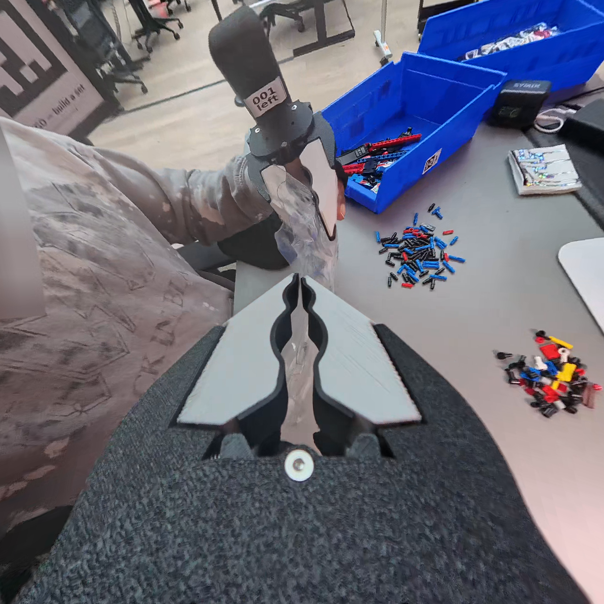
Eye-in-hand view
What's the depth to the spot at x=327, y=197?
Looks like 22.7 cm.
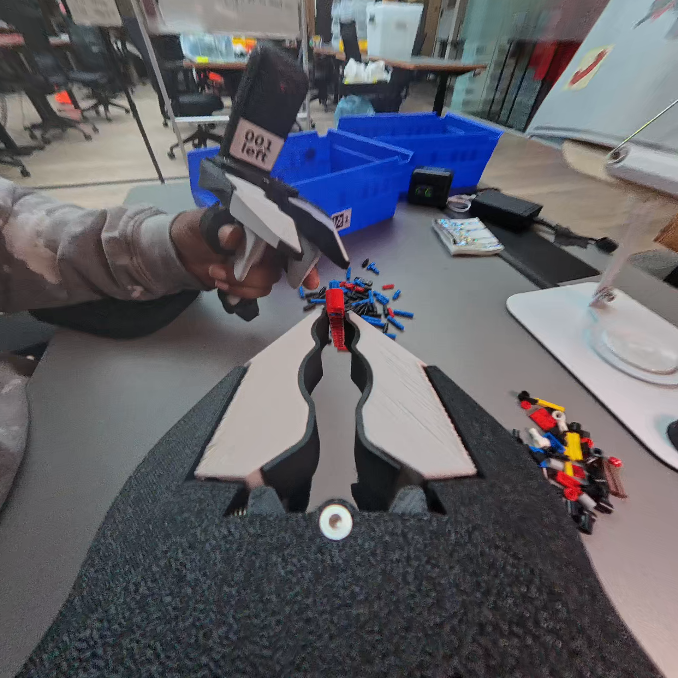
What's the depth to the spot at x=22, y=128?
Looks like 342.4 cm.
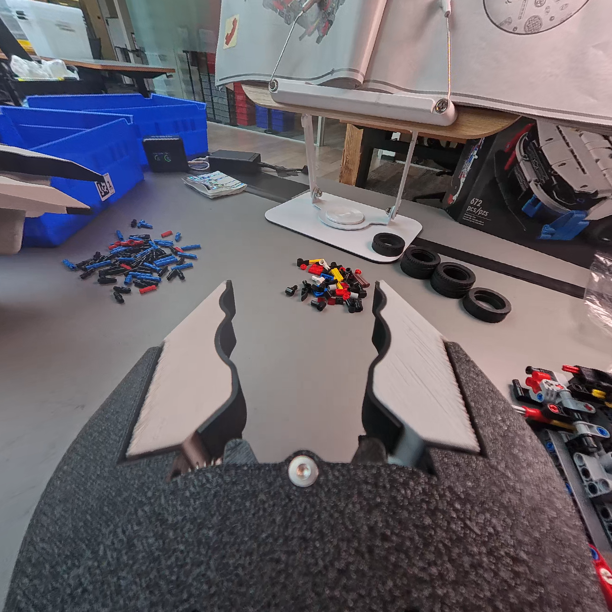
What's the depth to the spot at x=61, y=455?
Looks like 15.8 cm.
